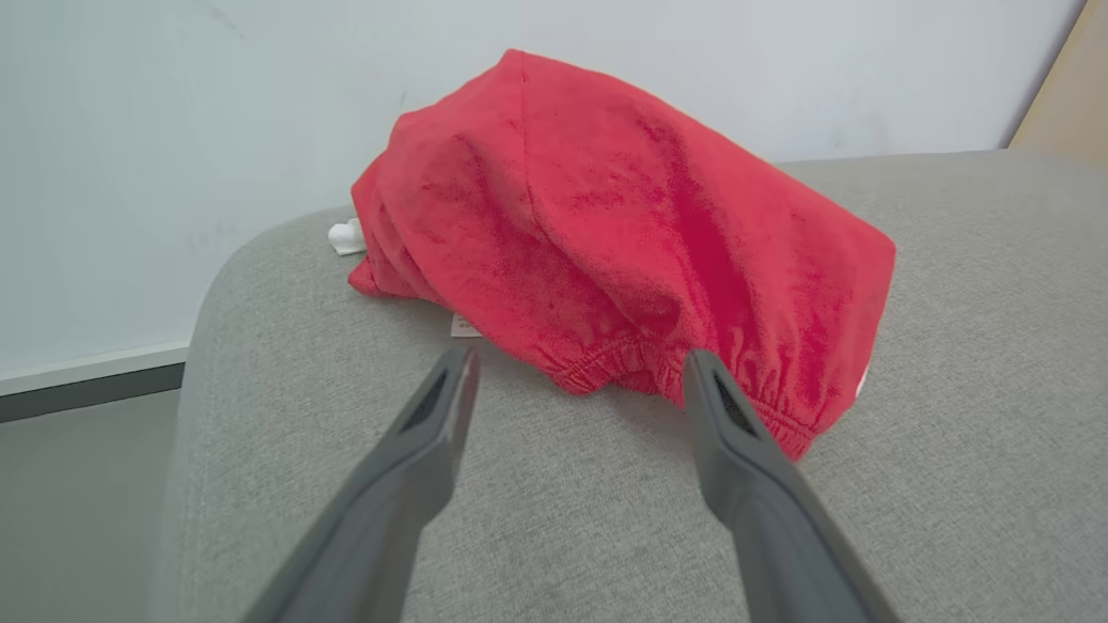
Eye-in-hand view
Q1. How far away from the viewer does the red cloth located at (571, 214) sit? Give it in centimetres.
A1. 17.9 cm

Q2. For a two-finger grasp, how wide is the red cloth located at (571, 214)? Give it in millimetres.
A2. 112 mm

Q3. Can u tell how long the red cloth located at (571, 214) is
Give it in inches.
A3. 8.0 in

